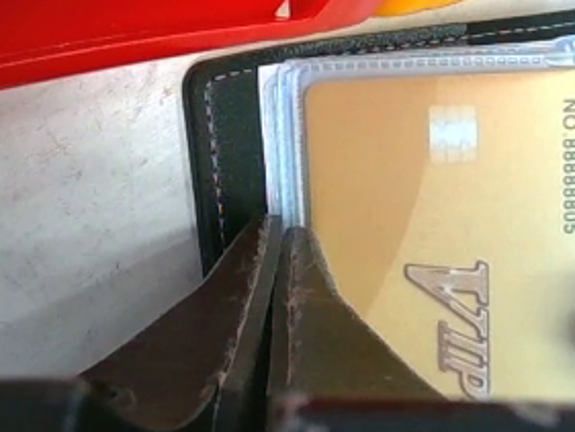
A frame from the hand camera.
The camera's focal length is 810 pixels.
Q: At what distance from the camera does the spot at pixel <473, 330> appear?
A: Estimated at 16.5cm.
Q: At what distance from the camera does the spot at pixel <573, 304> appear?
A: Estimated at 16.0cm.
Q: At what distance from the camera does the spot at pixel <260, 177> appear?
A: Estimated at 14.9cm.
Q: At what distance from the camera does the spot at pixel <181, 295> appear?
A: Estimated at 14.6cm.
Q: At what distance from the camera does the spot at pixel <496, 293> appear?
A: Estimated at 16.2cm.
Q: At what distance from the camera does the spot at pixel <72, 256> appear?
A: Estimated at 12.9cm.
